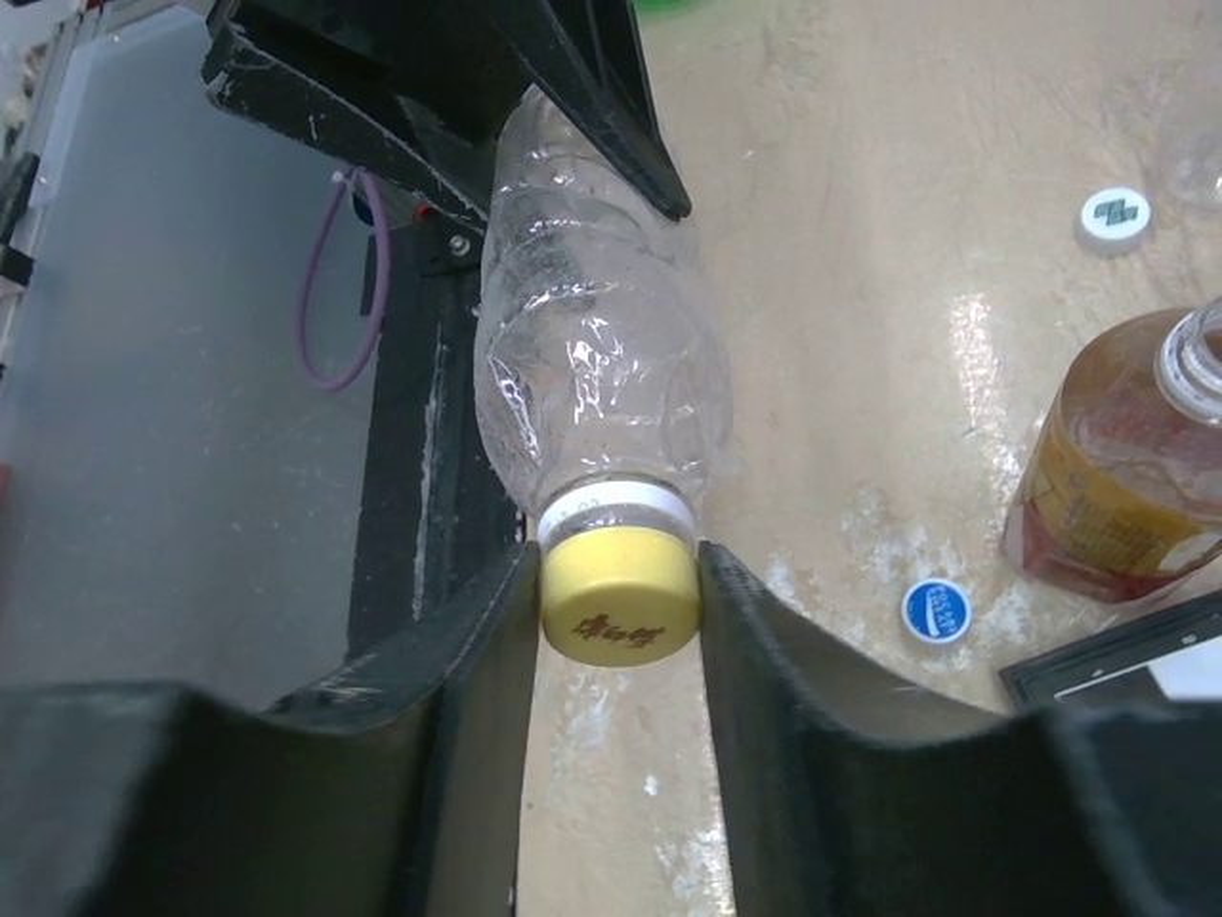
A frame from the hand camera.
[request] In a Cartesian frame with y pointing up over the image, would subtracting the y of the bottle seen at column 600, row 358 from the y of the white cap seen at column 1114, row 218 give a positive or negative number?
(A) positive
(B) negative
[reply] (A)
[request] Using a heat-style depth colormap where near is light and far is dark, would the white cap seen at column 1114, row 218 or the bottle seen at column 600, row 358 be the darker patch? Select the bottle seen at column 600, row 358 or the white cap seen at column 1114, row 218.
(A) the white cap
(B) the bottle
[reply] (A)
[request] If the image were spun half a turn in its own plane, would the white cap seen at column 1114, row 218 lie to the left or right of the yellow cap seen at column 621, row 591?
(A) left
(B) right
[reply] (A)
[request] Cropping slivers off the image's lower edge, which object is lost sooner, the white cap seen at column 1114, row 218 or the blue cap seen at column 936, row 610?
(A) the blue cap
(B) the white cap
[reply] (A)
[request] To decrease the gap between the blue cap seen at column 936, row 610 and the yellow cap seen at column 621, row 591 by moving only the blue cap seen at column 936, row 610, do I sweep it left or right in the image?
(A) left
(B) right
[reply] (A)
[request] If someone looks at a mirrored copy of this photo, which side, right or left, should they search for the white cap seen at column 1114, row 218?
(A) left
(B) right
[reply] (A)
